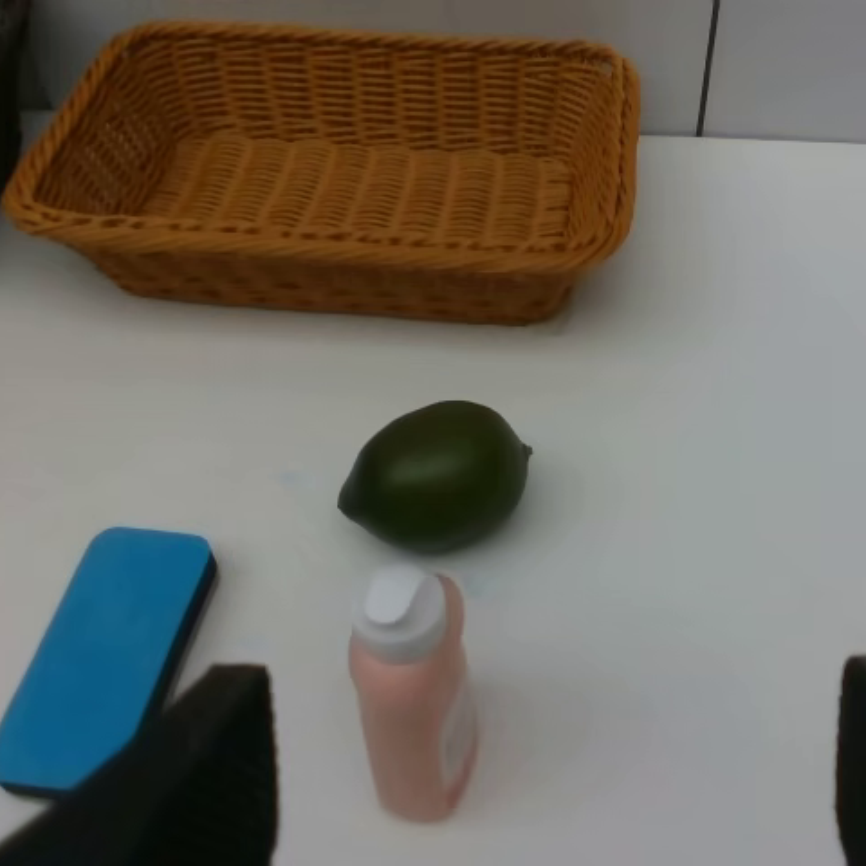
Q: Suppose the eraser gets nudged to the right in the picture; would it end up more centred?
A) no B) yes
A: B) yes
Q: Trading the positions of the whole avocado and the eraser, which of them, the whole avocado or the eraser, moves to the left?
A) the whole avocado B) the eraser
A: A) the whole avocado
